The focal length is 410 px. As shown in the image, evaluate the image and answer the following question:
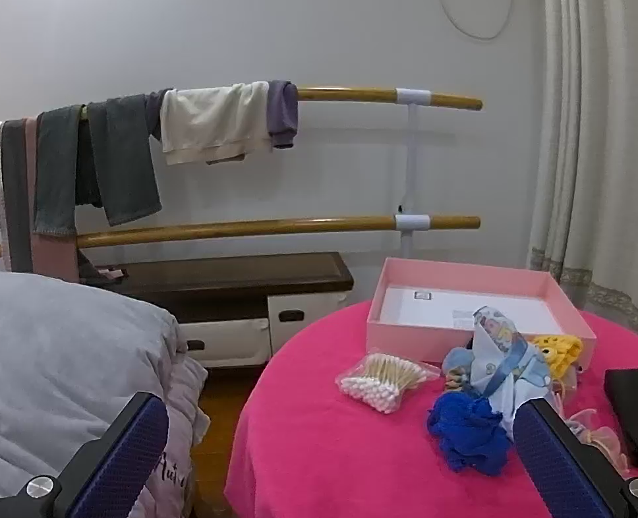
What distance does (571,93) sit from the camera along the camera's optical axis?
138.4 cm

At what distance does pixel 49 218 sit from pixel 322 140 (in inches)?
46.54

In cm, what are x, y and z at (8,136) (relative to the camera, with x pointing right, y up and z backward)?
(-120.2, 49.2, -119.8)

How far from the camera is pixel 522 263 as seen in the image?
2042 millimetres

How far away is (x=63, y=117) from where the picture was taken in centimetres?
123.6

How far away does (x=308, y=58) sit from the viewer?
5.199 feet

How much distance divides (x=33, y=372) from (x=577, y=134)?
6.289 feet

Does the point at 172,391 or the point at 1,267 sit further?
the point at 1,267

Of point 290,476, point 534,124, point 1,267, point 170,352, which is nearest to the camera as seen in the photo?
point 290,476

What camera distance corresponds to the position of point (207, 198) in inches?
69.58

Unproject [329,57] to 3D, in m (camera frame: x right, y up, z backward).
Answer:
(0.036, 0.855, -1.596)

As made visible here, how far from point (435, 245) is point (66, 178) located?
1679 millimetres

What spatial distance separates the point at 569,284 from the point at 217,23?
1.894 metres

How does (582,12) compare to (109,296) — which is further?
(582,12)

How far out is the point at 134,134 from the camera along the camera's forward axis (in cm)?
130.9

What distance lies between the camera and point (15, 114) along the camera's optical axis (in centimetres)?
138.8

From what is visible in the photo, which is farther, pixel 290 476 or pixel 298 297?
pixel 298 297

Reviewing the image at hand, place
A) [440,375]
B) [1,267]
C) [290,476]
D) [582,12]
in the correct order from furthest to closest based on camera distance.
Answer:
1. [1,267]
2. [582,12]
3. [440,375]
4. [290,476]

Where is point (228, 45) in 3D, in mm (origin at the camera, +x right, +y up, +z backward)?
(-379, 882, -1507)

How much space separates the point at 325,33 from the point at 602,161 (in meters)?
1.283

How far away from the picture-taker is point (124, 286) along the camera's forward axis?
1497mm

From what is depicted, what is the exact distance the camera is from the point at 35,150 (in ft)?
4.097

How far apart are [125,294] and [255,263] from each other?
560 millimetres
